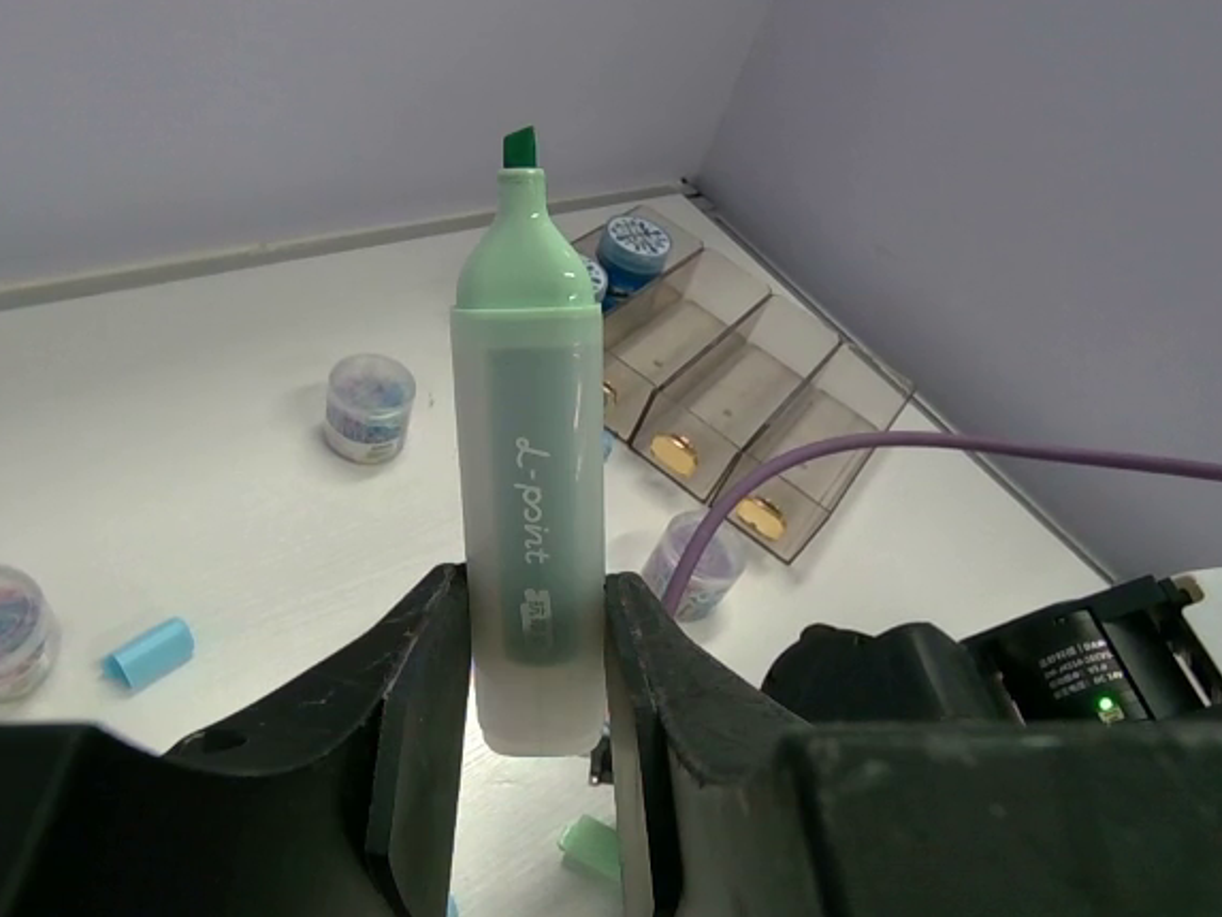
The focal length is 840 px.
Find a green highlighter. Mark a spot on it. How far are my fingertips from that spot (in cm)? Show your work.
Where the fingertips would meet: at (538, 585), depth ≈ 14.9 cm
Green highlighter: at (525, 316), depth ≈ 12.4 cm
Forward = object depth - fingertip depth = 12.4 - 14.9 = -2.5 cm
Right of the fingertips ≈ -0.1 cm
Down from the fingertips ≈ -4.3 cm
Total distance = √(forward² + right² + down²) = √((-2.5)² + (-0.1)² + (-4.3)²) = 5.0 cm
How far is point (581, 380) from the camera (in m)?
0.129
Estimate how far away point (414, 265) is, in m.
0.744
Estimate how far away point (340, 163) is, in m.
0.711
